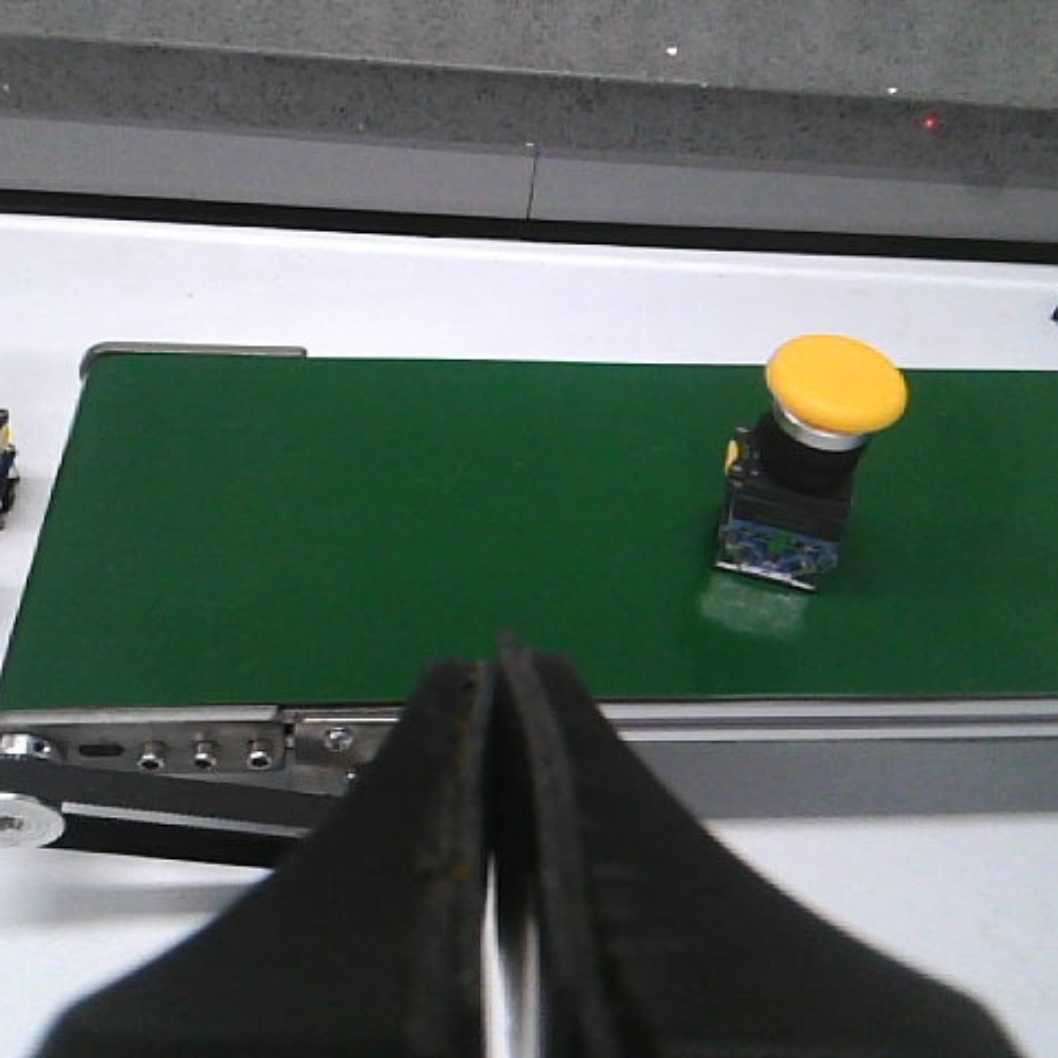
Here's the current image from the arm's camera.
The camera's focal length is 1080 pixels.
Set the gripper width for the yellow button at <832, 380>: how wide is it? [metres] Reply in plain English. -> I'd put it at 0.037 metres.
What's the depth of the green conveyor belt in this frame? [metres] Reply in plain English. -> Close to 0.340 metres.
